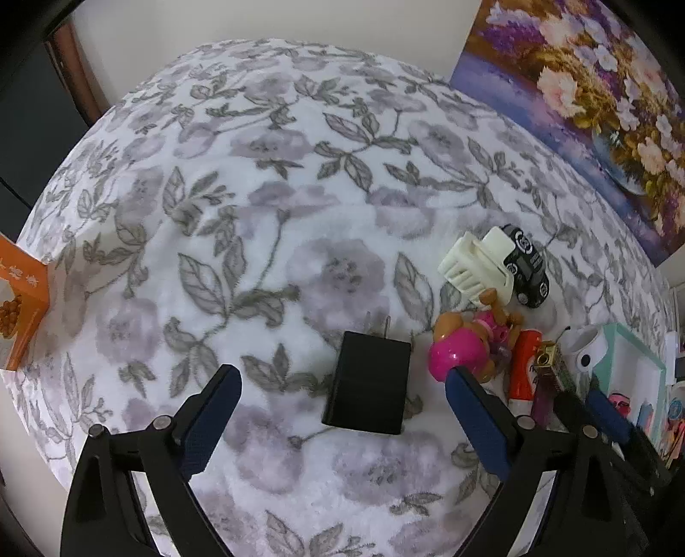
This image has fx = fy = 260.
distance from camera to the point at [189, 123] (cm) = 20.8
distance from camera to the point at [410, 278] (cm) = 17.6
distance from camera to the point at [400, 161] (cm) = 20.8
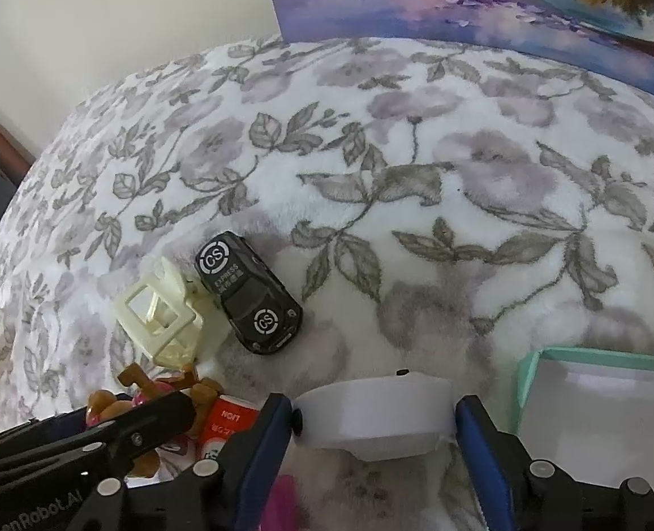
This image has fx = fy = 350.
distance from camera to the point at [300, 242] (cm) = 19.0
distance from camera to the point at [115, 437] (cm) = 9.6
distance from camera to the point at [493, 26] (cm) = 22.8
